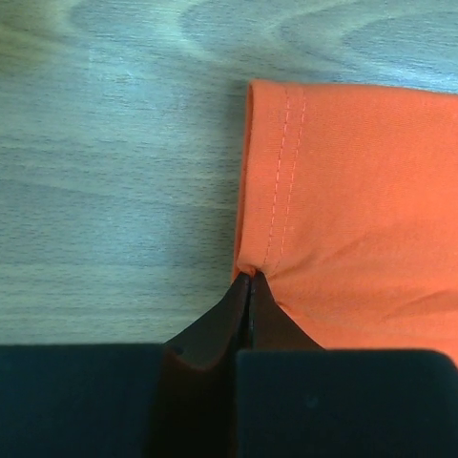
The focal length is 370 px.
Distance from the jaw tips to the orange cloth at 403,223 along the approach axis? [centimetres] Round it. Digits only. 2
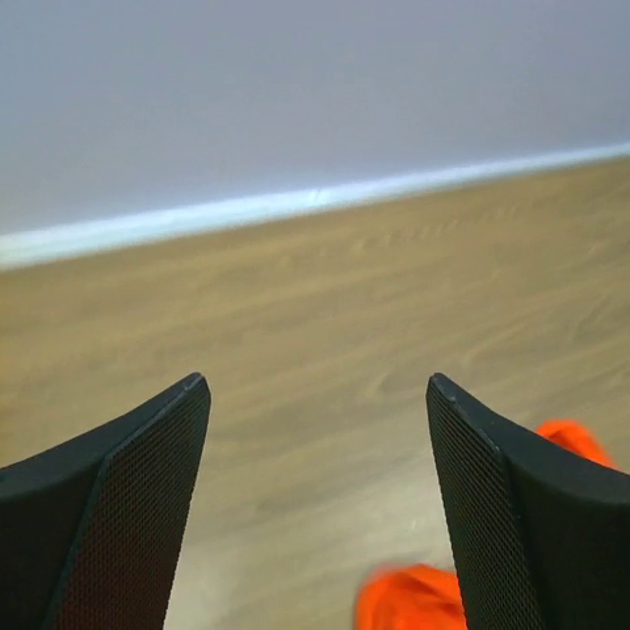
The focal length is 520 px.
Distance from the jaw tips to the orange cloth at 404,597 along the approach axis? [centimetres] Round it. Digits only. 1
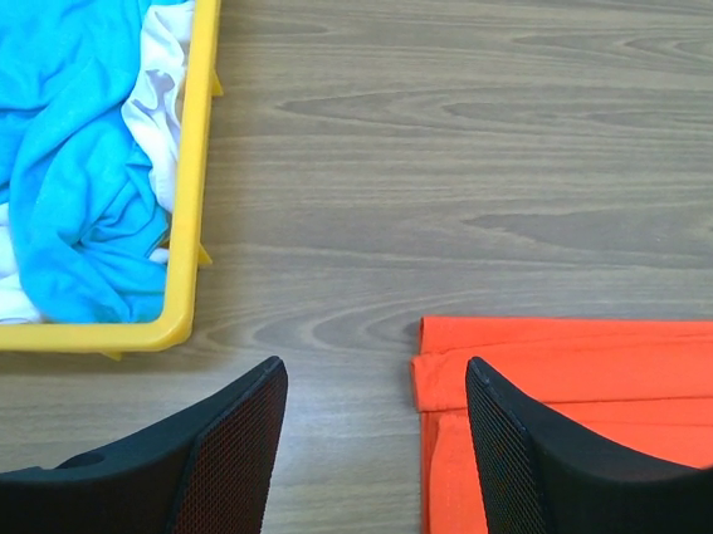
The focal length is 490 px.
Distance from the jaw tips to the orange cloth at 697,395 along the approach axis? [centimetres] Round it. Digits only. 8
